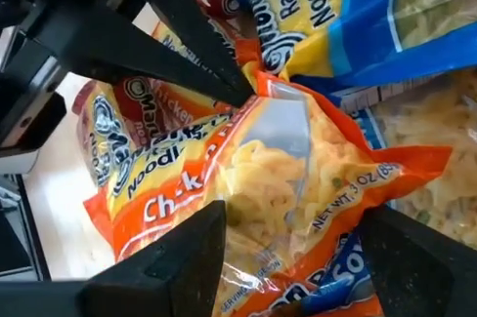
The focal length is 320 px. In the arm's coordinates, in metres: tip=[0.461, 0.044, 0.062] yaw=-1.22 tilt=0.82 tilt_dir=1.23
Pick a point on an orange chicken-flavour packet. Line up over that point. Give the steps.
Orange chicken-flavour packet: pixel (272, 179)
Spot straight below the gripper: (291, 215)
Offset right in the picture: about 0.003 m
Offset up in the picture: about 0.012 m
Picture right, in the arm's axes = (cos(yaw), sin(yaw)) = (cos(-1.22), sin(-1.22)) = (0.344, -0.939)
Picture up, in the arm's axes = (-sin(yaw), cos(yaw)) = (0.939, 0.344)
Move = offset right * picture right + offset up * picture up = 0.003 * (0.344, -0.939) + 0.012 * (0.939, 0.344) = (0.012, 0.001) m
New position = tip + move = (0.461, 0.044) + (0.012, 0.001) = (0.473, 0.045) m
Distance to move = sqrt(0.012^2 + 0.001^2) = 0.012 m
Lined up to begin with (within 0.02 m)? 0.012 < 0.02, so yes
